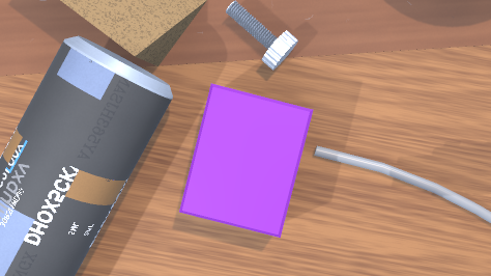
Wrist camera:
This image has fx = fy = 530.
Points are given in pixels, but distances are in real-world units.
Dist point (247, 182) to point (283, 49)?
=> About 6.6 centimeters.
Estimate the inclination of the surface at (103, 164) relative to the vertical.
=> About 44 deg.
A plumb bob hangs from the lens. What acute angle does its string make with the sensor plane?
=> About 85 deg.
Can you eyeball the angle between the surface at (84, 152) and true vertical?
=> About 65 deg.
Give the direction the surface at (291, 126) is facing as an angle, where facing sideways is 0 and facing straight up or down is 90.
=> About 90 deg.
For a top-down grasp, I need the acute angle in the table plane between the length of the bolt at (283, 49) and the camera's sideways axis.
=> About 41 deg.
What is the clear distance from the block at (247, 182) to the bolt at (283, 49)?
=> About 1.5 centimeters.
